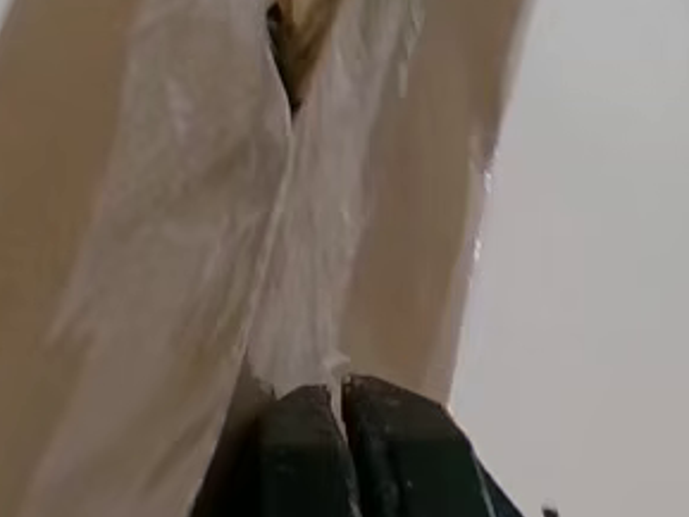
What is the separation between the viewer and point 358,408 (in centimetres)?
7.6

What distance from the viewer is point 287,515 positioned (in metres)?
0.064

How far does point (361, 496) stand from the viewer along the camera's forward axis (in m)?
0.069

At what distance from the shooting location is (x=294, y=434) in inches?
2.81

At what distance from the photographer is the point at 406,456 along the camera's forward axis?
0.071 metres

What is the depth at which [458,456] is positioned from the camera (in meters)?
0.072

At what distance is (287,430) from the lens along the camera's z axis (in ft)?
0.236
